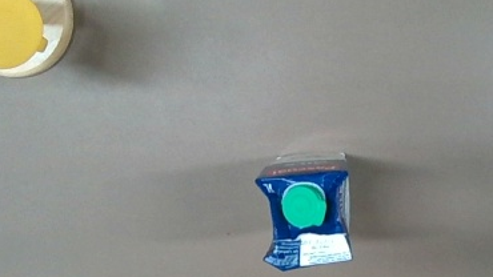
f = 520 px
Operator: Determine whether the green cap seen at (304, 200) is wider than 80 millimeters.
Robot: no
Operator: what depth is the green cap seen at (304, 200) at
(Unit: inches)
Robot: 14.9 inches
